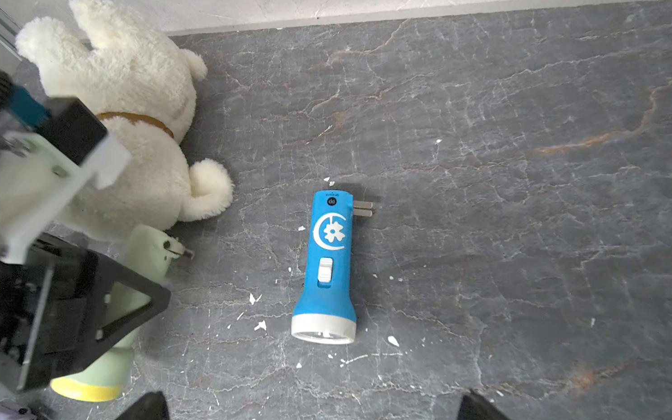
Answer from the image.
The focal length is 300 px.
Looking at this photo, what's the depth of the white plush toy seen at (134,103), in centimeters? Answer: About 28.8 cm.
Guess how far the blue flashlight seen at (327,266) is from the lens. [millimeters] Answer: Depth: 226 mm.
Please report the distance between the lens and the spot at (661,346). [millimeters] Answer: Close to 203 mm.
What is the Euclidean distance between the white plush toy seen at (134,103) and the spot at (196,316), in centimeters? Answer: It's about 20.1 cm.
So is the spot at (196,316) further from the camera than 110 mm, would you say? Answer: Yes.
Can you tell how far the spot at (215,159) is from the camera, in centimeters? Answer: The spot at (215,159) sits about 34.0 cm away.
